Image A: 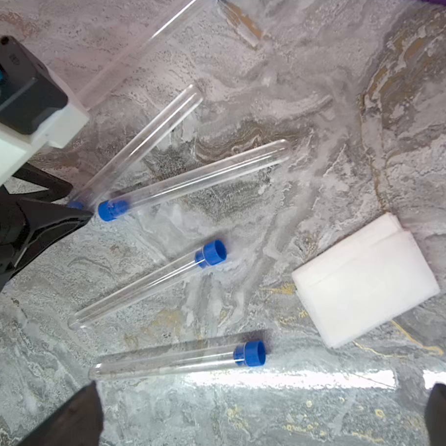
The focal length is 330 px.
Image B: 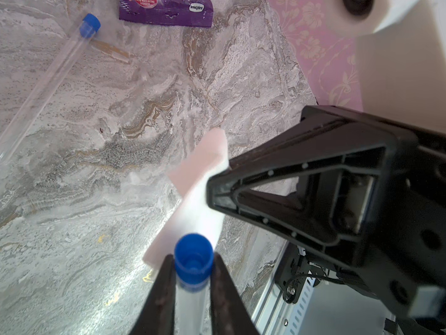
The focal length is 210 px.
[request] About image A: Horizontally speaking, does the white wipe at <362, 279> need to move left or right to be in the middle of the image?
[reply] Left.
